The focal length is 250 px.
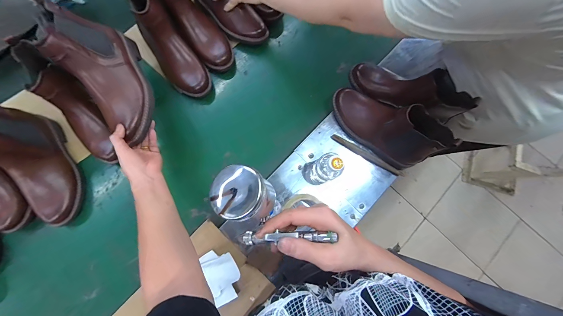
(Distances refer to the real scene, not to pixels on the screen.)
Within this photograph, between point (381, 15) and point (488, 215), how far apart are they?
4.686 ft

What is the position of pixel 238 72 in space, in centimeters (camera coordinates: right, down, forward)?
(-11.9, -23.8, 68.5)

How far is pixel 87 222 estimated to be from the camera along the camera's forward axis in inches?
22.70

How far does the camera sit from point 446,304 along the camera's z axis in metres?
0.234

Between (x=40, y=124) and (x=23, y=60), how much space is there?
14.5cm

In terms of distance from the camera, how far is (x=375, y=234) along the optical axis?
4.866 feet

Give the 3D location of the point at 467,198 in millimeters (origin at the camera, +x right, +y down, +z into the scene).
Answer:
(1012, 220, 1345)

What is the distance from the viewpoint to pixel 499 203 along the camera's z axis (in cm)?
136.3

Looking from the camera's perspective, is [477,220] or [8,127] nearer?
[8,127]

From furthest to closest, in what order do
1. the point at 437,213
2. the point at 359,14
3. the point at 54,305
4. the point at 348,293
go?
the point at 437,213 → the point at 54,305 → the point at 359,14 → the point at 348,293

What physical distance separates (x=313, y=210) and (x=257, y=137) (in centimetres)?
40.3

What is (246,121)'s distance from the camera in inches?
25.81

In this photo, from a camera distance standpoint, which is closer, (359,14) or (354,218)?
(359,14)

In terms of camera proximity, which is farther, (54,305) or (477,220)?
(477,220)

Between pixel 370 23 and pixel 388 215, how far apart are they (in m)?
1.202

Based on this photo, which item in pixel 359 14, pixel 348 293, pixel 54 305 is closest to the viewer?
pixel 348 293

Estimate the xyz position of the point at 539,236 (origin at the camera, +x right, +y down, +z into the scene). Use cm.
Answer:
(142.5, 43.3, 136.1)

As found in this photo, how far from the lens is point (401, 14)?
0.390 m

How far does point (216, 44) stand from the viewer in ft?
2.067

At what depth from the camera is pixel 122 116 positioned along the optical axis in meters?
0.487

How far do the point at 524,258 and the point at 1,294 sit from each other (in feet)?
6.710

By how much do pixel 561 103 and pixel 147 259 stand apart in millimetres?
825

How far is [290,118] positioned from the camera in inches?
25.77
